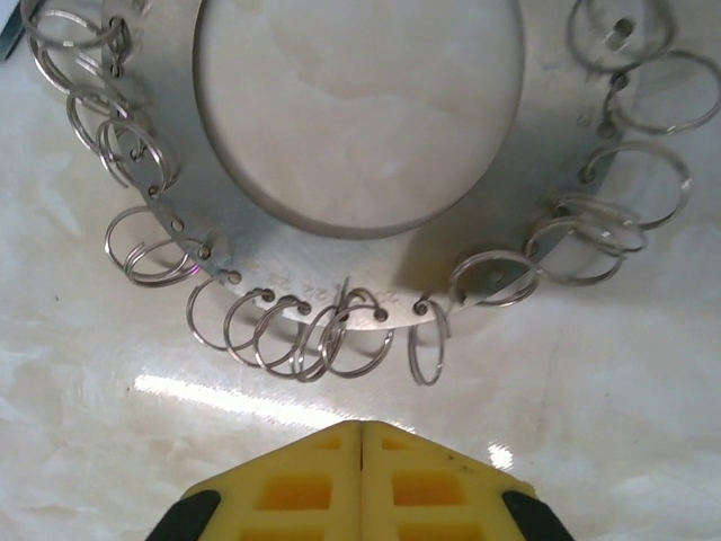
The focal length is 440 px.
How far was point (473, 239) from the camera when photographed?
12.3cm

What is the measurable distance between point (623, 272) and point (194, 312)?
12.8 cm

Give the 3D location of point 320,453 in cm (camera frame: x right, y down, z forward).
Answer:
(-0.7, 3.0, 7.5)

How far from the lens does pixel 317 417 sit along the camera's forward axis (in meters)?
0.14

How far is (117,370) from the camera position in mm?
152

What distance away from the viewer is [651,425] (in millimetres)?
129

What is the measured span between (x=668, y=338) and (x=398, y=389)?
3.07 inches

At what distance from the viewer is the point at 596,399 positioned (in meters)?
0.13

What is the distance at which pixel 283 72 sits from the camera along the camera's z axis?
12.0 centimetres

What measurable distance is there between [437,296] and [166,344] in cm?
9.0

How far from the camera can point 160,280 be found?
14.1cm

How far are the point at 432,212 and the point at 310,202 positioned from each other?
35 mm

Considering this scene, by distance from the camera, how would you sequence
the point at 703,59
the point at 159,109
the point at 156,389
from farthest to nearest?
1. the point at 156,389
2. the point at 159,109
3. the point at 703,59

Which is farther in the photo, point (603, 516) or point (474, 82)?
point (603, 516)

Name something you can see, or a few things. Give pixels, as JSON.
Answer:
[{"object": "keyring", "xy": [341, 320]}]

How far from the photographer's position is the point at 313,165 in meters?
0.12

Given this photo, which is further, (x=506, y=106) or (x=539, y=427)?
(x=539, y=427)

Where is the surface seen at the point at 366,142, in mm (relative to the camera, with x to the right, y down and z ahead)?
(2, -36, 121)
